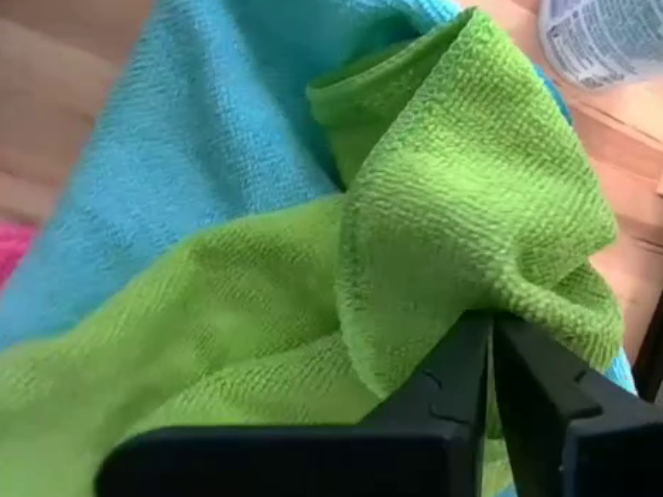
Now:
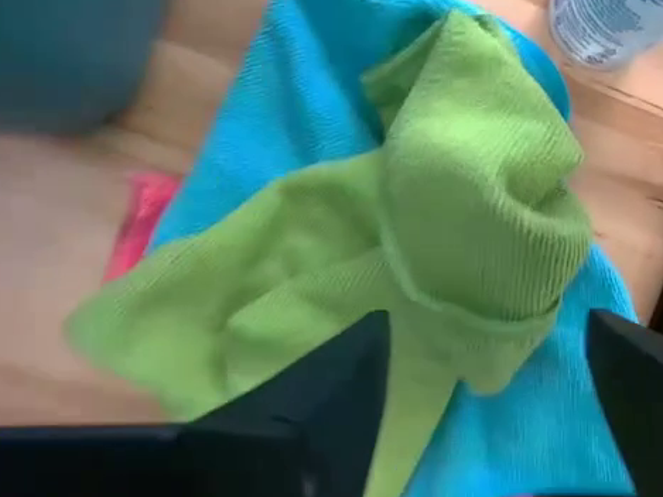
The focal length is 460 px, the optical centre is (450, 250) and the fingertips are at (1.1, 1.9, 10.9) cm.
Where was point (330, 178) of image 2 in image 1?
[268, 234]
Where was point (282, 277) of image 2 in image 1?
[198, 373]
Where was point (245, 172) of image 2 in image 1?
[136, 222]
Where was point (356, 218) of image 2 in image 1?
[306, 290]
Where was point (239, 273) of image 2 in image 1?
[136, 372]
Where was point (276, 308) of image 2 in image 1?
[192, 415]
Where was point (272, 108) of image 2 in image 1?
[174, 129]
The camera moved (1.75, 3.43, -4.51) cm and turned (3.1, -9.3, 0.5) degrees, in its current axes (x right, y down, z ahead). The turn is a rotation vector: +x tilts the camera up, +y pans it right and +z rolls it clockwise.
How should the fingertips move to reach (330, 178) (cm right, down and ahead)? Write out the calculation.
In image 1: (268, 234)
Lens distortion: small
With the camera's turn undone = (268, 234) rotated by (-3.1, 9.3, -0.5) degrees = (350, 260)
Disparity in y = 260 - 178 = 82 px
Pixels from centre = 260 - 250 = 10 px
Depth = (focal length · move down - pixels from centre · move ahead) / disparity = (460 · 3.43 - 10 · (-4.51)) / 82 = (1577.8 - (-45.1)) / 82 = 1622.9 / 82 = 19.8 cm
Right of the camera = (x - centre x) · depth / focal length = (330 - 450) · 19.8 / 460 = -5.2 cm
Down from the camera = (y - centre y) · depth / focal length = (178 - 250) · 19.8 / 460 = -3.1 cm
From the fingertips = (right, down, depth) - fingertips = (-5.2, -3.1, 19.8) - (1.1, 1.9, 10.9) = (-6.3, -5.0, 8.9) cm
Between the fingers? no
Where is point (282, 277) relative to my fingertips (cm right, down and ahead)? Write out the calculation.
In image 1: (198, 373)
Lens distortion: small
With the camera's turn undone = (198, 373) rotated by (-3.1, 9.3, -0.5) degrees = (286, 392)
Disparity in y = 392 - 277 = 115 px
Pixels from centre = 392 - 250 = 142 px
Depth = (focal length · move down - pixels from centre · move ahead) / disparity = (460 · 3.43 - 142 · (-4.51)) / 115 = (1577.8 - (-640.42)) / 115 = 2218.22 / 115 = 19.3 cm
Right of the camera = (x - centre x) · depth / focal length = (282 - 450) · 19.3 / 460 = -7.0 cm
Down from the camera = (y - centre y) · depth / focal length = (277 - 250) · 19.3 / 460 = 1.1 cm
From the fingertips = (right, down, depth) - fingertips = (-7.0, 1.1, 19.3) - (1.1, 1.9, 10.9) = (-8.1, -0.8, 8.4) cm
Between the fingers? no
